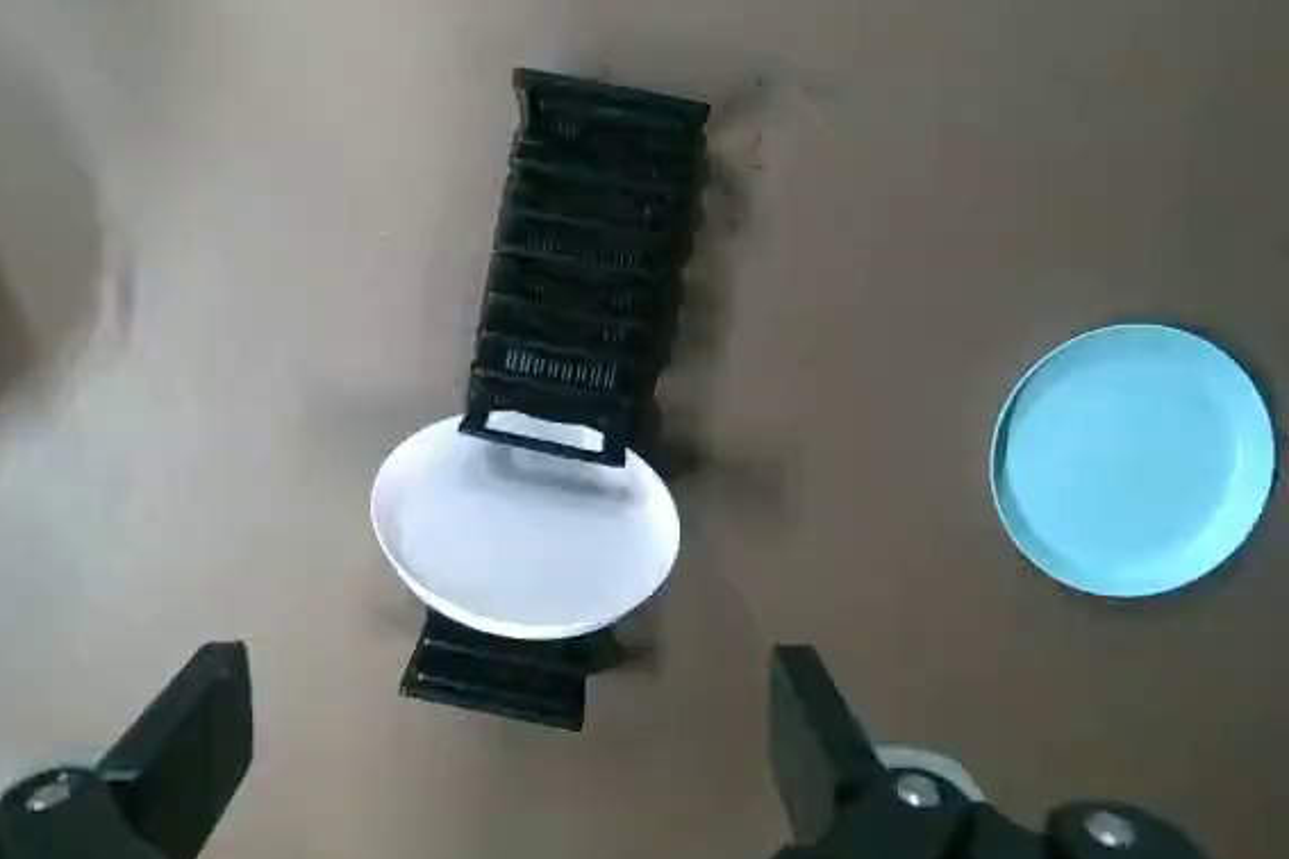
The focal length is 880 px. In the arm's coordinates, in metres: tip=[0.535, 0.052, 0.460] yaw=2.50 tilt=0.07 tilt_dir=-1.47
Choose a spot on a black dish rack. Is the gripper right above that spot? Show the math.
Black dish rack: pixel (596, 248)
Spot straight below the gripper: (585, 387)
Error right in the picture: about 0.008 m
Error up in the picture: about 0.090 m
Picture right, in the arm's axes = (cos(yaw), sin(yaw)) = (cos(2.50), sin(2.50)) = (-0.801, 0.598)
Picture up, in the arm's axes = (-sin(yaw), cos(yaw)) = (-0.598, -0.801)
Move = error right * picture right + error up * picture up = 0.008 * (-0.801, 0.598) + 0.090 * (-0.598, -0.801) = (-0.060, -0.067) m
New position = tip + move = (0.535, 0.052) + (-0.060, -0.067) = (0.475, -0.015) m
Length of the move = sqrt((-0.060)^2 + (-0.067)^2) = 0.090 m
Lined up (within 0.02 m)? 0.090 >= 0.02, so no
